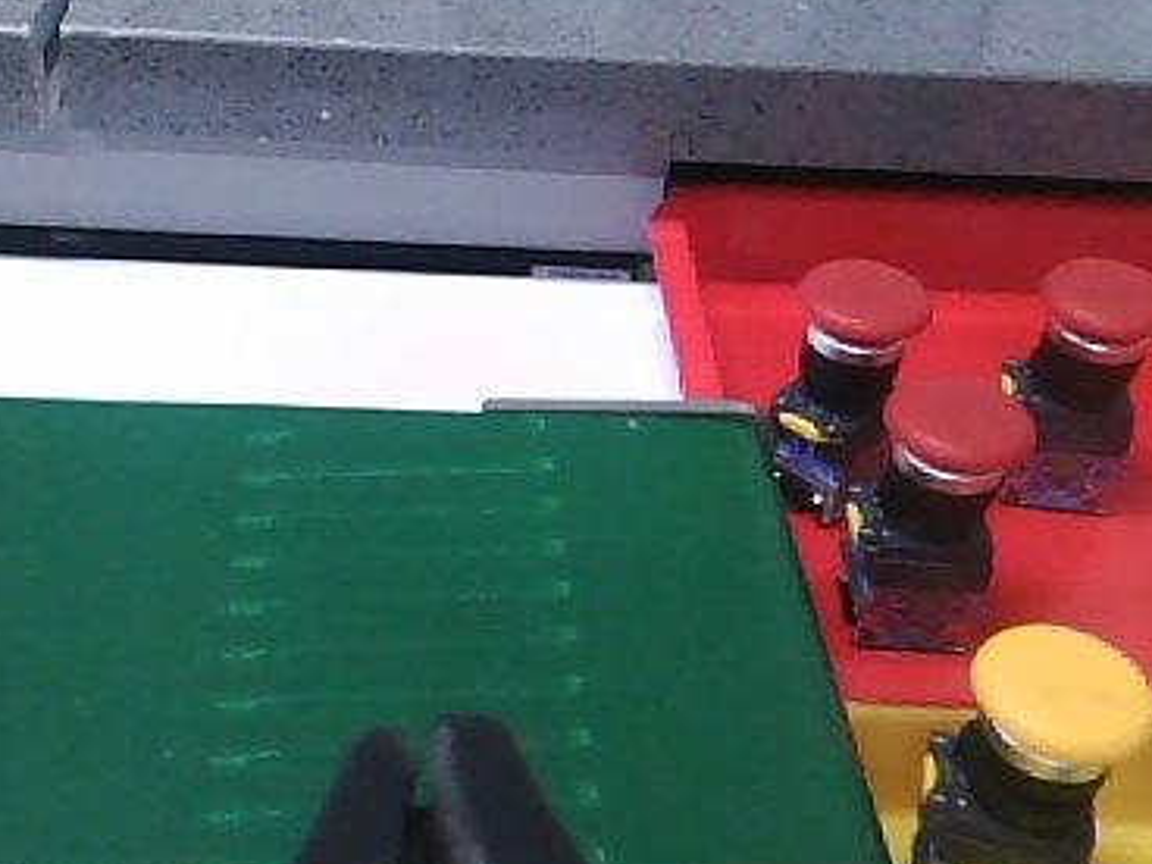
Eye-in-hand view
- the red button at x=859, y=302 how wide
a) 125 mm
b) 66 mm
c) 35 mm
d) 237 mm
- c
